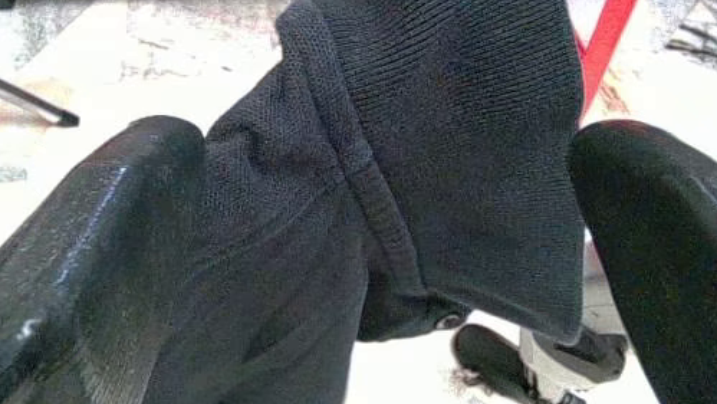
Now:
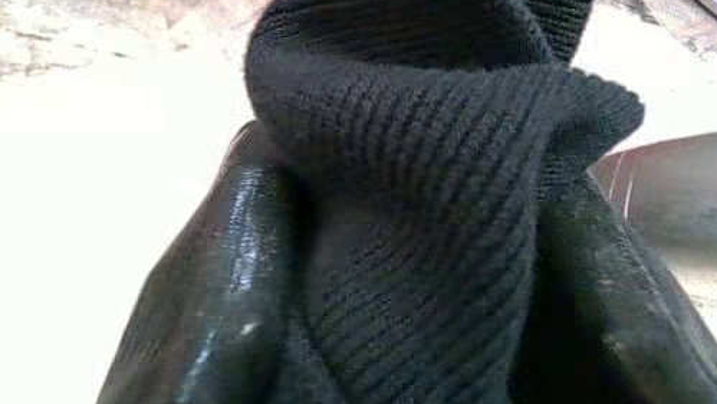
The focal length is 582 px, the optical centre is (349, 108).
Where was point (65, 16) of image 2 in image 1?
[182, 29]
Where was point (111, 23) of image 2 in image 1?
[221, 39]
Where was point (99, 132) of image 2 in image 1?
hidden
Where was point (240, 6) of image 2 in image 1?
hidden
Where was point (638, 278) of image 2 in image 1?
on the gripper
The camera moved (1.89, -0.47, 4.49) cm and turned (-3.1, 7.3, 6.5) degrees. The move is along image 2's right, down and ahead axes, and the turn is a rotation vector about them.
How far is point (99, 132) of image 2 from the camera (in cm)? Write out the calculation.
In image 1: hidden, so can't triangulate
Estimated depth ≈ 89.1 cm
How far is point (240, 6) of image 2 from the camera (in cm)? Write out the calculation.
In image 1: hidden, so can't triangulate
Estimated depth ≈ 106.6 cm
